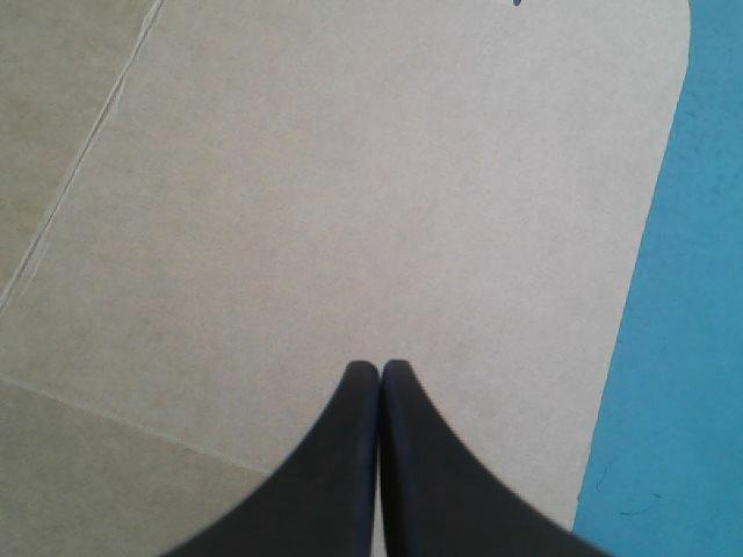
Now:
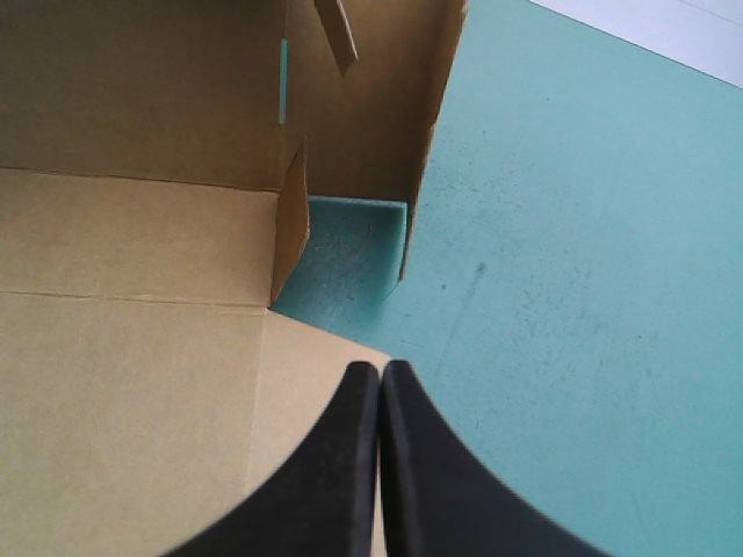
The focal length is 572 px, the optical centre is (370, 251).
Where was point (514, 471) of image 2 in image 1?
[664, 334]
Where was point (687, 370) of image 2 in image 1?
out of view
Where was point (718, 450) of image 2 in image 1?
out of view
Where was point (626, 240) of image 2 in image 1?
out of view
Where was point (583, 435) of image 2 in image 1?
out of view
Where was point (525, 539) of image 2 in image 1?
on the gripper
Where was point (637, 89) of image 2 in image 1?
out of view
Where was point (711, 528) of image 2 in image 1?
out of view
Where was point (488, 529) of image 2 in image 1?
on the gripper
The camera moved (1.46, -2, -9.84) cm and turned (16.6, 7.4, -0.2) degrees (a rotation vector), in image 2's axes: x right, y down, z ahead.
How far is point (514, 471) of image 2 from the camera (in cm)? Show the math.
Same point in image 1: (664, 334)
Lens distortion: small
Corrected for the turn = (664, 334) rotated by (-16.6, -7.4, 0.2) degrees = (596, 507)
Shift in x = 596 − 514 = 82 px
Pixels from centre = 596 − 370 = 226 px
Depth = (focal length × move right − pixels from centre × move ahead) / shift = (572 × 1.46 − 226 × (-9.84)) / 82 = (835.12 − (-2223.84)) / 82 = 3058.96 / 82 = 37.3 cm
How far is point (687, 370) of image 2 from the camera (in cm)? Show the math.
Same point in image 1: out of view, so can't triangulate
Depth ≈ 44.6 cm
